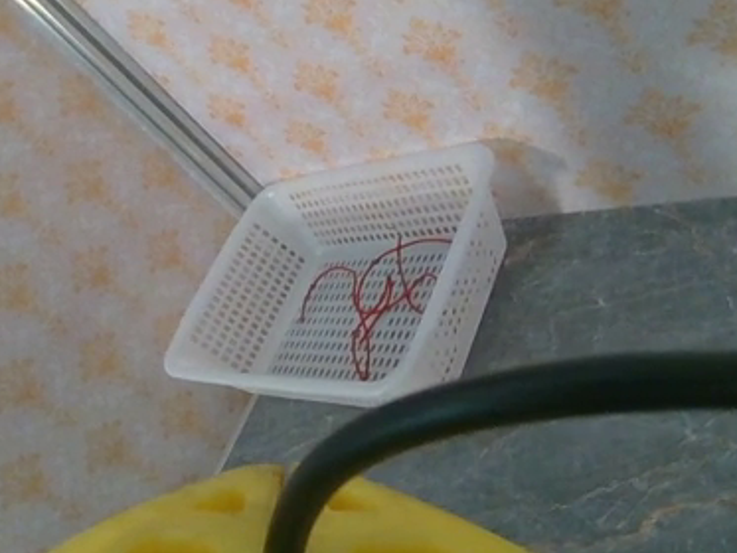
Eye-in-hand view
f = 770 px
distance from camera to pixel column 441, row 101 (mm)	693
pixel column 253, row 16 observed depth (mm)	688
pixel column 159, row 388-pixel column 599, row 315 closer to camera	pixel column 599, row 315
pixel column 500, row 180 or pixel column 188, row 158 in front	pixel column 500, row 180
